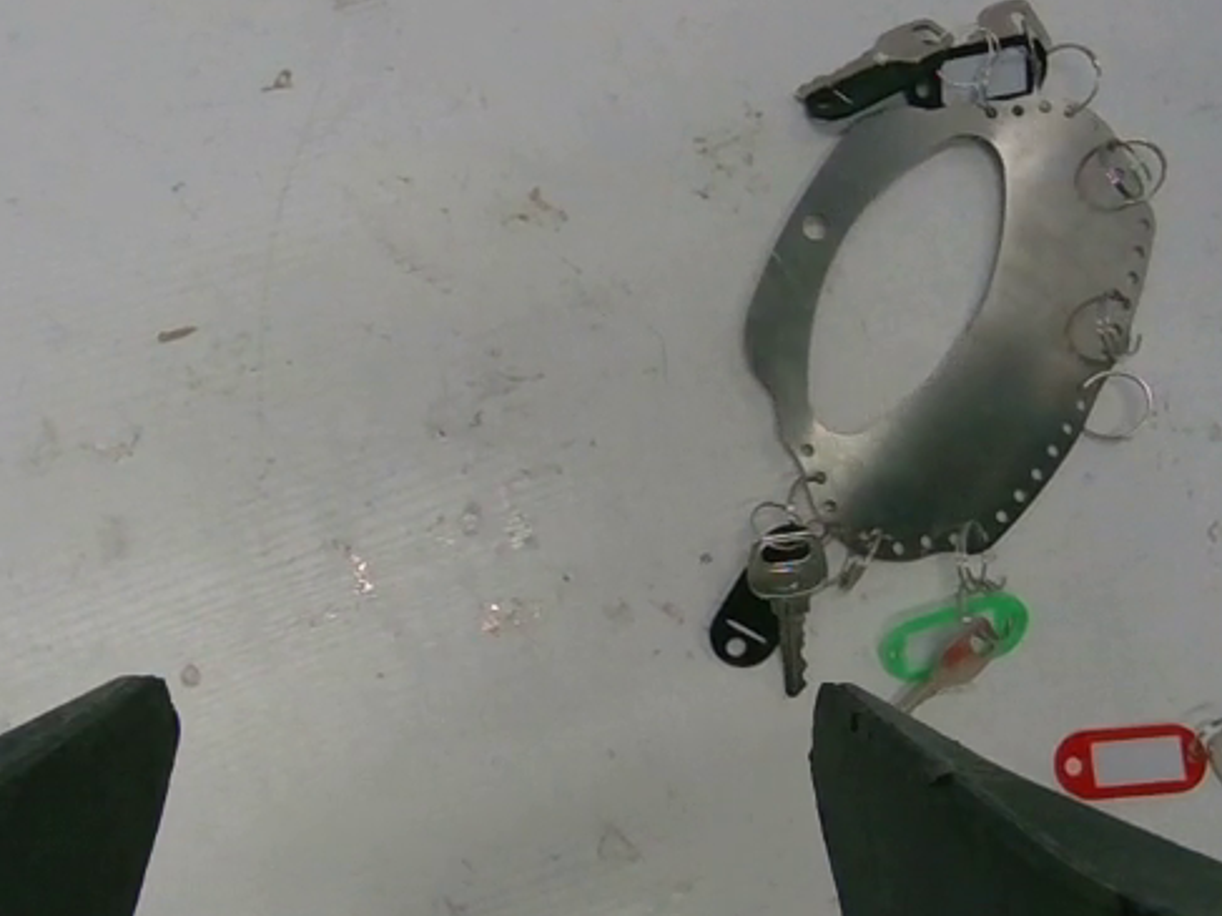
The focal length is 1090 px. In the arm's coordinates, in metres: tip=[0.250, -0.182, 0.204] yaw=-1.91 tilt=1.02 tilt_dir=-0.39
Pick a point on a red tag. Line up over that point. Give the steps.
Red tag: at (1132, 761)
Going straight down, the gripper lands at: (473, 712)
Error right in the picture ≈ 0.213 m
Error up in the picture ≈ -0.015 m
Picture right, in the arm's axes = (cos(yaw), sin(yaw)) = (cos(-1.91), sin(-1.91)) = (-0.333, -0.943)
Picture up, in the arm's axes = (-sin(yaw), cos(yaw)) = (0.943, -0.333)
Move = error right × picture right + error up × picture up = 0.213 × (-0.333, -0.943) + (-0.015) × (0.943, -0.333) = (-0.085, -0.196) m
New position = tip + move = (0.250, -0.182) + (-0.085, -0.196) = (0.165, -0.378) m
Length of the move = √((-0.085)² + (-0.196)²) = 0.214 m
Lined up before moving (within 0.02 m)? 0.214 ≥ 0.02, so no
